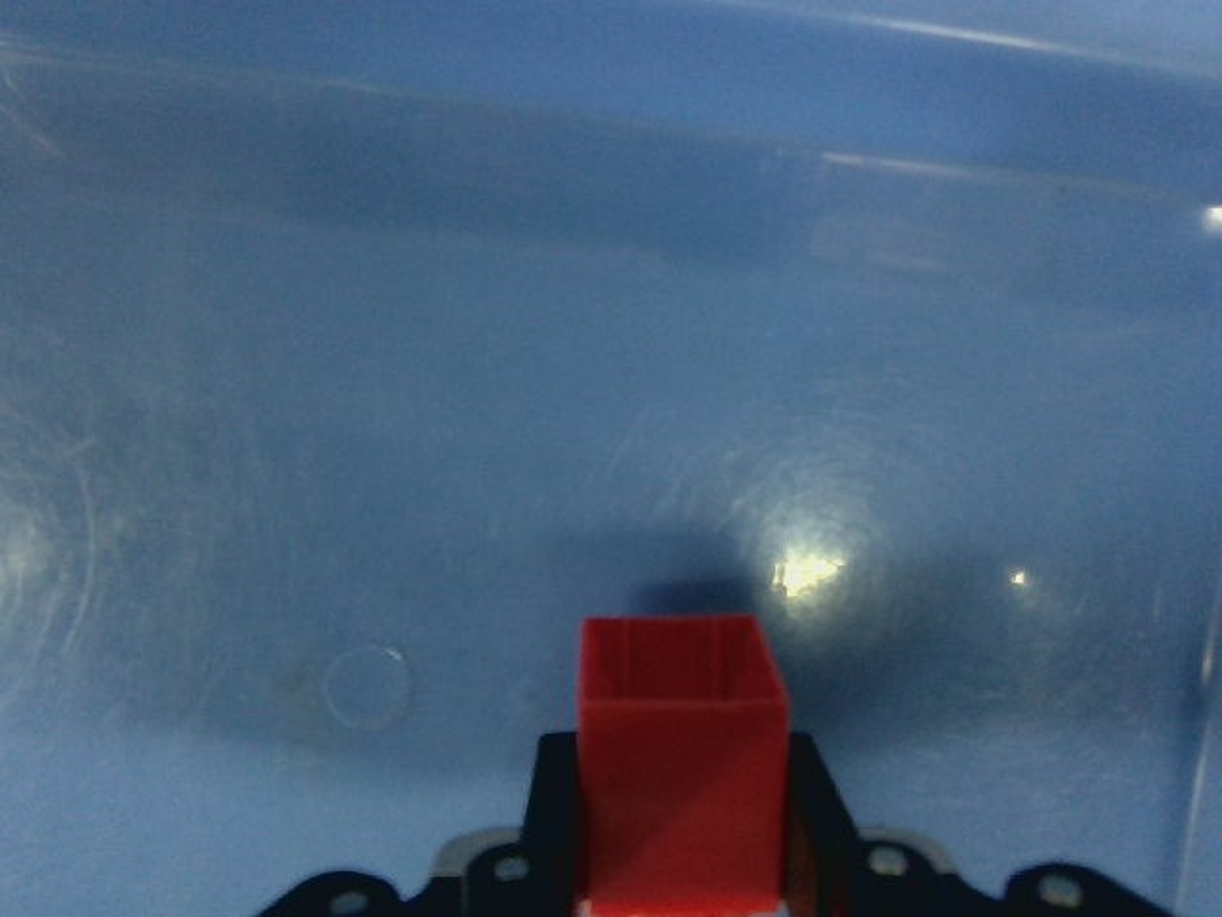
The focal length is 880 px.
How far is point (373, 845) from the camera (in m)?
0.172
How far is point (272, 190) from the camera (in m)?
0.158
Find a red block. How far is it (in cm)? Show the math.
Location: (680, 746)
Opposite edges: (579, 767), (785, 764)
Size in the image = √((785 − 579)² + (767 − 764)²) = 206 px
Actual size ≈ 3.2 cm
Depth = focal length × actual size / size in the image = 880 × 3.2 / 206 = 13.7 cm
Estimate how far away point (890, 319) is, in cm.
17.2
